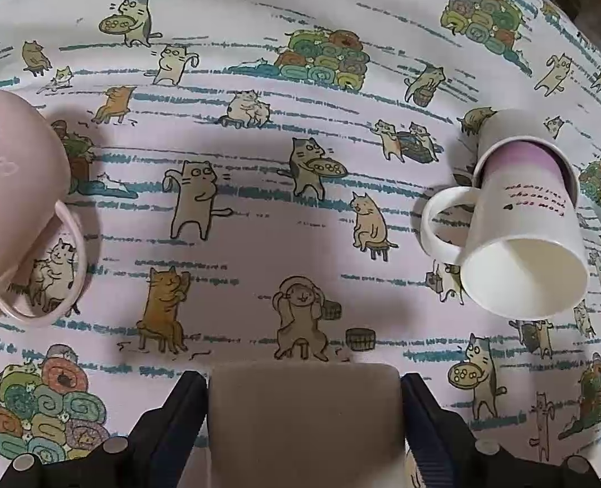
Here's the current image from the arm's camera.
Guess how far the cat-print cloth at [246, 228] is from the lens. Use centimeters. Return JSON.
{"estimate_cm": 18.3}

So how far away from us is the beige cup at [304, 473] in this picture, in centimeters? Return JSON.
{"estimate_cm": 7.6}

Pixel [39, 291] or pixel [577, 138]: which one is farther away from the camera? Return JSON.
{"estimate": "pixel [577, 138]"}

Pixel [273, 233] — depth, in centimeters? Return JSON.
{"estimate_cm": 18.5}

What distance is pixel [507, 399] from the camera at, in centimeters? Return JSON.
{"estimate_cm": 16.8}

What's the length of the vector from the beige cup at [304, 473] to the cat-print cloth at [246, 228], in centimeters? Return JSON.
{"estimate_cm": 13.1}

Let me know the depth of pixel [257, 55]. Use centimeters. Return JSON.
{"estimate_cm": 23.9}

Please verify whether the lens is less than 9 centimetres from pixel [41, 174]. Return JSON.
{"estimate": false}

